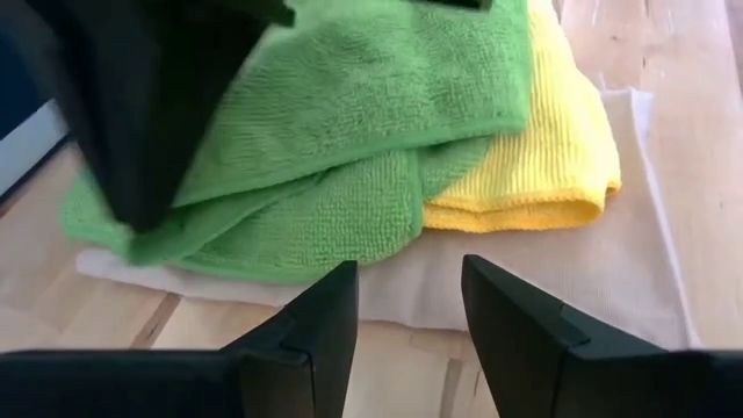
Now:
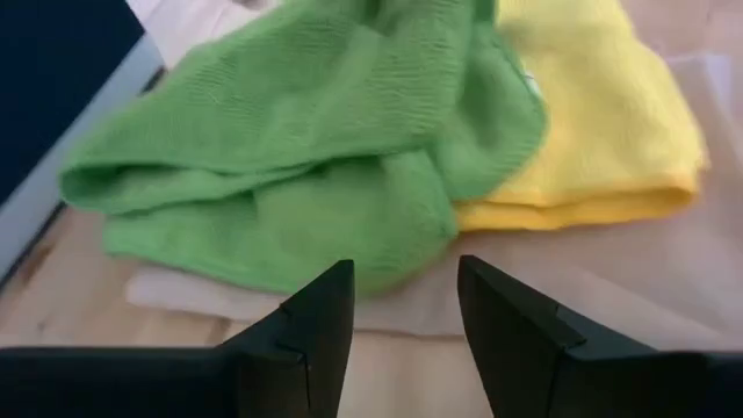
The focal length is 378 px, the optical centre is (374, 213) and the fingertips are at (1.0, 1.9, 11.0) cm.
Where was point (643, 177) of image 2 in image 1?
[563, 190]
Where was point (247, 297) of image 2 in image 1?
[207, 281]
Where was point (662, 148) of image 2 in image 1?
[582, 165]
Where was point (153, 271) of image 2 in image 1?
[105, 248]
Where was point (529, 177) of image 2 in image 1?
[469, 184]
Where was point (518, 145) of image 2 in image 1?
[465, 155]
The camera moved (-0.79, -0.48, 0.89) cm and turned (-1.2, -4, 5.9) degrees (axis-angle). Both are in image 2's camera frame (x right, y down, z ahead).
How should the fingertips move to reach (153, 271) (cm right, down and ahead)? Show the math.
In image 1: (105, 248)
Lens distortion: small
Without the rotation = (105, 248) rotated by (1.2, 4, -5.9) degrees = (148, 263)
Disparity in y = 263 - 271 = -8 px, too small to triangulate
Depth by eye ≈ 17.5 cm
Right of the camera = (x - centre x) · depth / focal length = (153 - 374) · 17.5 / 378 = -10.2 cm
Down from the camera = (y - centre y) · depth / focal length = (271 - 213) · 17.5 / 378 = 2.7 cm
From the fingertips = (right, down, depth) - fingertips = (-10.2, 2.7, 17.5) - (1.0, 1.9, 11.0) = (-11.2, 0.8, 6.5) cm
Between the fingers? no
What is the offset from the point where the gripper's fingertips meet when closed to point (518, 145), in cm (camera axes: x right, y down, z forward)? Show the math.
In image 1: (465, 155)
Lens distortion: small
Without the rotation = (465, 155) rotated by (1.2, 4, -5.9) degrees = (487, 135)
Disparity in x = 487 - 518 = -31 px
Pixels from centre = 487 - 374 = 113 px
Depth = (focal length · move right - pixels from centre · move ahead) / disparity = (378 · (-0.79) - 113 · 0.89) / (-31) = (-298.62 - 100.57) / (-31) = -399.19 / (-31) = 12.9 cm
Right of the camera = (x - centre x) · depth / focal length = (518 - 374) · 12.9 / 378 = 4.9 cm
Down from the camera = (y - centre y) · depth / focal length = (145 - 213) · 12.9 / 378 = -2.3 cm
From the fingertips = (right, down, depth) - fingertips = (4.9, -2.3, 12.9) - (1.0, 1.9, 11.0) = (3.9, -4.2, 1.9) cm
Between the fingers? no
